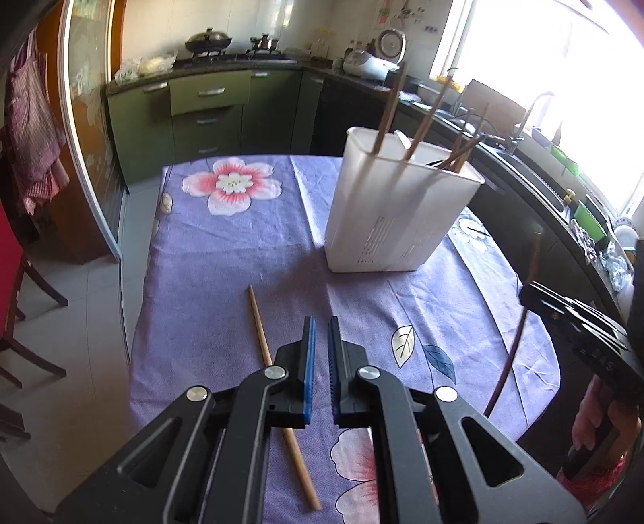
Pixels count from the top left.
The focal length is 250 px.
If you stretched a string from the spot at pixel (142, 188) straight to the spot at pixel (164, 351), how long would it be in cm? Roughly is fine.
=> 171 centimeters
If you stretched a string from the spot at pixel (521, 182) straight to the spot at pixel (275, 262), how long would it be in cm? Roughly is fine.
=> 78 centimeters
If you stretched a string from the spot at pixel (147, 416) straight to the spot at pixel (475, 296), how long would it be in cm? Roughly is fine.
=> 43 centimeters
